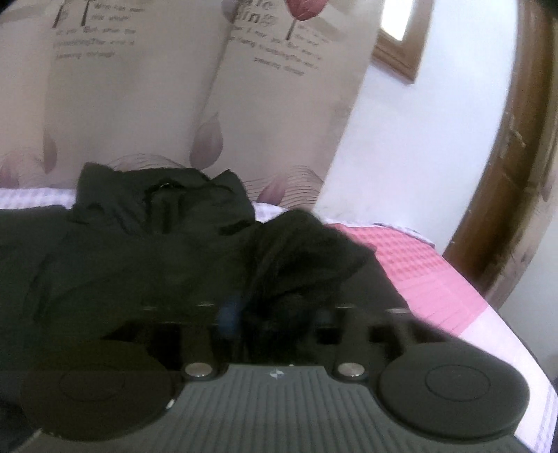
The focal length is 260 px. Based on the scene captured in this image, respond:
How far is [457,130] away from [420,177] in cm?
18.9

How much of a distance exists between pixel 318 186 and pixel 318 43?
0.878 feet

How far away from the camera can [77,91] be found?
0.236m

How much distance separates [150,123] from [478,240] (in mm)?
1206

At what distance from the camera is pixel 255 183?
430 mm

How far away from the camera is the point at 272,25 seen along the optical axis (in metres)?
0.260

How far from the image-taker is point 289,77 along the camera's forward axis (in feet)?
1.075

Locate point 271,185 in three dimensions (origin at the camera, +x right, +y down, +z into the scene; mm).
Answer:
(-8, -81, 446)

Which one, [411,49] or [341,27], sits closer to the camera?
[341,27]

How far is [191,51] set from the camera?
28.3 cm

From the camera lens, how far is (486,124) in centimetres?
55.7

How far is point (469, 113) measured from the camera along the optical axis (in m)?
0.512

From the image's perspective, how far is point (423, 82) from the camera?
426 millimetres

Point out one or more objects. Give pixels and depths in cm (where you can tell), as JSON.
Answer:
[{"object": "black zip jacket", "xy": [139, 251]}, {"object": "curtain", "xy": [139, 104], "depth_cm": 30.0}]

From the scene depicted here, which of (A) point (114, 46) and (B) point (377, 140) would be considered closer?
(A) point (114, 46)

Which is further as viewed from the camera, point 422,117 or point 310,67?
point 422,117

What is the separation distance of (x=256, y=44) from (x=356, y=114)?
0.784ft

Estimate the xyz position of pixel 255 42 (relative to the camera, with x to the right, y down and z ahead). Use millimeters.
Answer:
(-27, -250, 273)
